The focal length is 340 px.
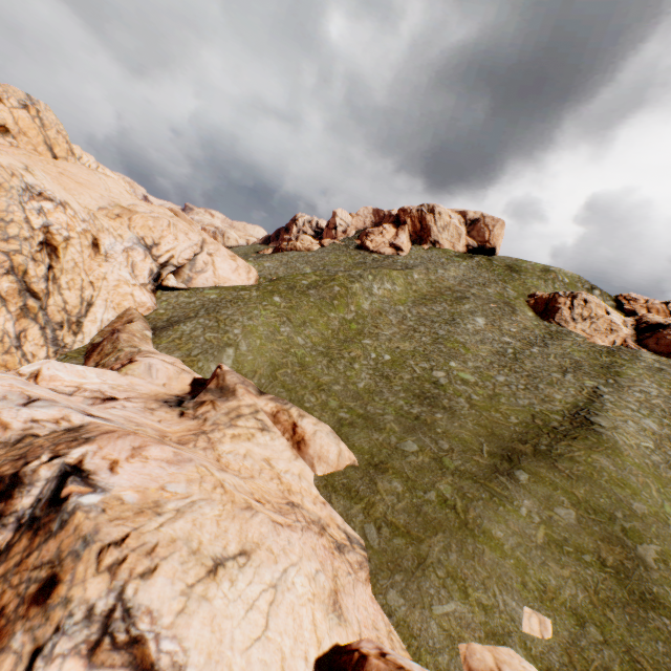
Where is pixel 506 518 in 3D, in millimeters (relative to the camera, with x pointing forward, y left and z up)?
(16812, -8590, -9168)

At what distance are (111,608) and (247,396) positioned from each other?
1472cm

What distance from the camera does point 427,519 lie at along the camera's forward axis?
1612 centimetres

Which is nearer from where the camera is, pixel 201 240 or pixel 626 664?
pixel 626 664

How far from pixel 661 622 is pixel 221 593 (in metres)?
16.7

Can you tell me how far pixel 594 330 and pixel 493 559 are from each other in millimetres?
46629

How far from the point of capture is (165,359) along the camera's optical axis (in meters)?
24.6

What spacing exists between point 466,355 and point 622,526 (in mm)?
22325

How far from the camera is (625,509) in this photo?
1791 cm

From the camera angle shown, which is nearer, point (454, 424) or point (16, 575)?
point (16, 575)

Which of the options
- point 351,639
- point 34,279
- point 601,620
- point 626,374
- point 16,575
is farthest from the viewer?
point 626,374

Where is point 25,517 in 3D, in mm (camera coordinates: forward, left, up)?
(8219, 7590, -4456)

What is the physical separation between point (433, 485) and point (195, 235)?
124ft

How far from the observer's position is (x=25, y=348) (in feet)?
74.1

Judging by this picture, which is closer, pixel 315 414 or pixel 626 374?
pixel 315 414

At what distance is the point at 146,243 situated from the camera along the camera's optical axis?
119 feet

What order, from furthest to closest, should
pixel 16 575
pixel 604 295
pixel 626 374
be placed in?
pixel 604 295, pixel 626 374, pixel 16 575

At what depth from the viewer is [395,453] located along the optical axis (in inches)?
841

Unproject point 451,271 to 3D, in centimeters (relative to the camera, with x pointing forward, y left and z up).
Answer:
(6775, -2339, 1302)

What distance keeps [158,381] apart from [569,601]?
24.5m

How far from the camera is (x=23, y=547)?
7.68m

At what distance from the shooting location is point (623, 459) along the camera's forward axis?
70.4 ft

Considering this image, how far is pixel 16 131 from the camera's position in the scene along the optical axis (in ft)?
121
